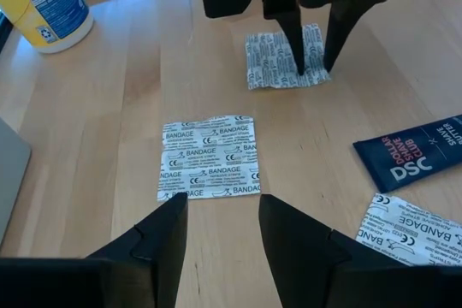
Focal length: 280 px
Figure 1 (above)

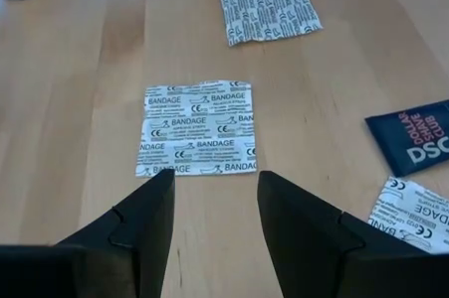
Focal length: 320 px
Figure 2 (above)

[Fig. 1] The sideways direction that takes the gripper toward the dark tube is right.
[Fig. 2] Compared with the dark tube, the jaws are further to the left in the image.
